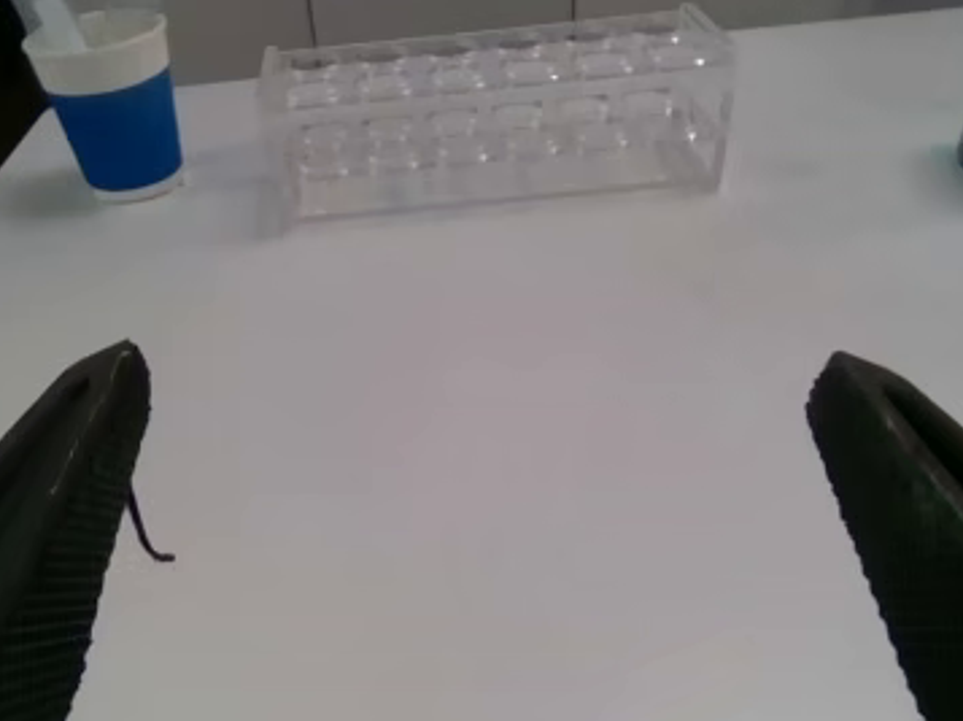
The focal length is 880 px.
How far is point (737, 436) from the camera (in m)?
0.32
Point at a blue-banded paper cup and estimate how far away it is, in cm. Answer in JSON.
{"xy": [109, 82], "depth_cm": 46.4}
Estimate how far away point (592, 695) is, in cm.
24.7
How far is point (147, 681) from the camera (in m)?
0.26
